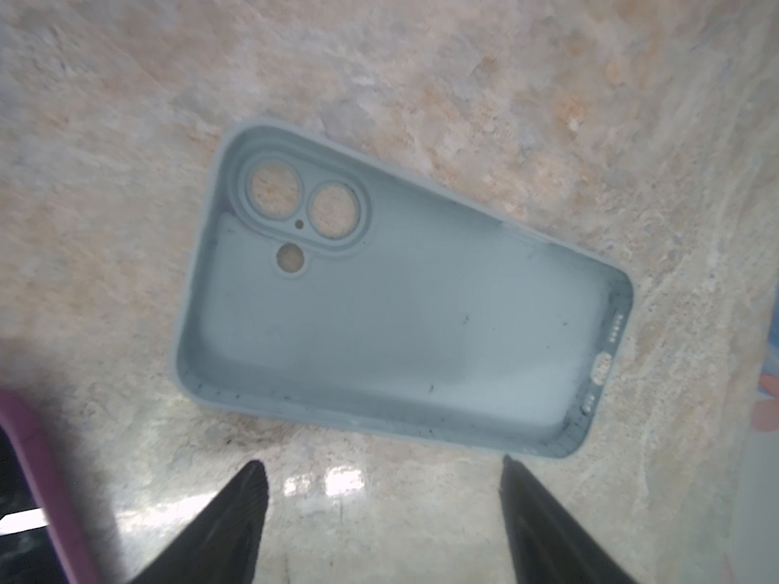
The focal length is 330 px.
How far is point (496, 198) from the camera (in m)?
0.114
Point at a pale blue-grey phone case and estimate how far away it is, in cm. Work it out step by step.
Pixel: (442, 325)
Edge pixels: (377, 431), (433, 183)
Apparent span = sqrt((433 - 377)**2 + (431 - 183)**2) = 254 px
Physical span ~ 8.2 cm
Distance = focal length * physical span / apparent span = 330 * 8.2 / 254 = 10.7 cm
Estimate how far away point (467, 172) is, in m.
0.110
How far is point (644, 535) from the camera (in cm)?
16.5
